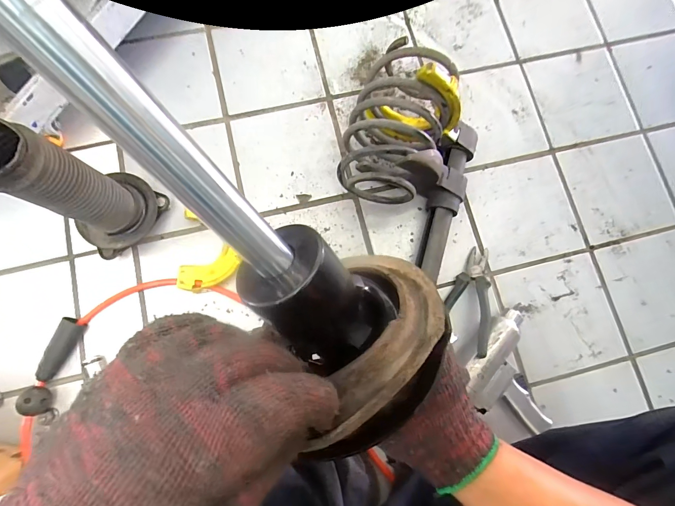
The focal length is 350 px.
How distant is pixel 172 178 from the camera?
139 mm

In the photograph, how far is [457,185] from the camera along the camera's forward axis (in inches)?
25.57

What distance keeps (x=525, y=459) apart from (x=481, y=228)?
510 millimetres

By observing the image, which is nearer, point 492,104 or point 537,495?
point 537,495

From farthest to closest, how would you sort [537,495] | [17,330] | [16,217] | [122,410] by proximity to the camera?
[16,217] → [17,330] → [537,495] → [122,410]

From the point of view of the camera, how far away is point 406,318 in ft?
0.720

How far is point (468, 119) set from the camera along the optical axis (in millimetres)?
743

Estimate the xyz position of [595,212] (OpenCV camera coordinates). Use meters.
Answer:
(0.560, -0.088, 0.757)

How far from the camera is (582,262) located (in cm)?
71.0

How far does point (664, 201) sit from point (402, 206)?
25.87 inches

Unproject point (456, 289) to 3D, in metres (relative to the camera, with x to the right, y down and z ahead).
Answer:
(0.219, 0.066, 0.641)

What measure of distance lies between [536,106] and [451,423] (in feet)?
2.712

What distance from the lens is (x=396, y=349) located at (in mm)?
202

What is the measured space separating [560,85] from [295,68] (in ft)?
2.052

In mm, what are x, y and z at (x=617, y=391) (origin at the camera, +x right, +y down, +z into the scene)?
(521, 257, 649)

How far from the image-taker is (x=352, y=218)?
0.681m

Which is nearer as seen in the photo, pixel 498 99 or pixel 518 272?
pixel 518 272

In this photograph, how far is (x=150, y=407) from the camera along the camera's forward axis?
130 millimetres

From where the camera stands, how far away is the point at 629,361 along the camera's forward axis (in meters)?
0.668

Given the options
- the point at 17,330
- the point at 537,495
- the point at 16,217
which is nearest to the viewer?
the point at 537,495

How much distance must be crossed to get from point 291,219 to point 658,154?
94.4 centimetres

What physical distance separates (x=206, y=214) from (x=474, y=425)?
231 mm

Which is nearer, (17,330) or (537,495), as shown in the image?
(537,495)
